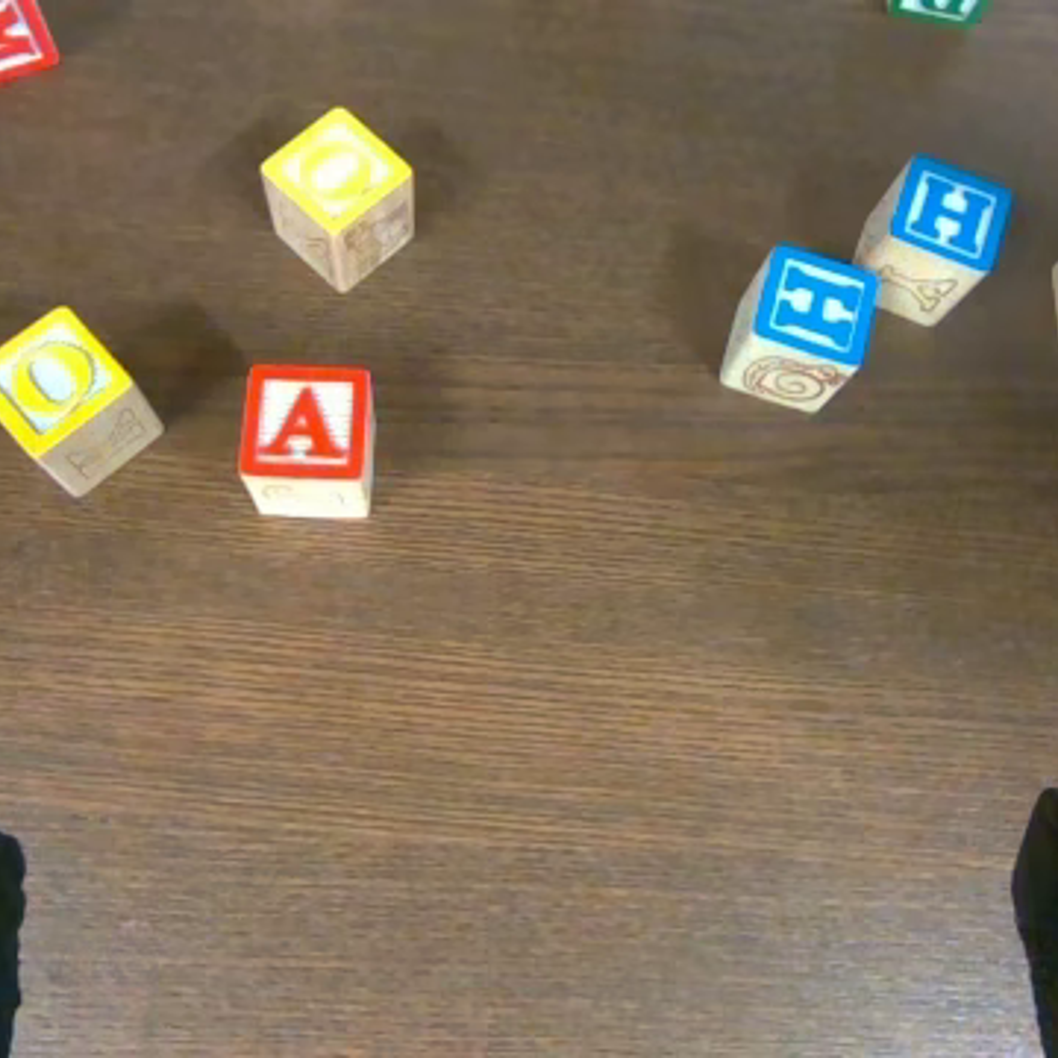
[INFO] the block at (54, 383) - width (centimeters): 4.1
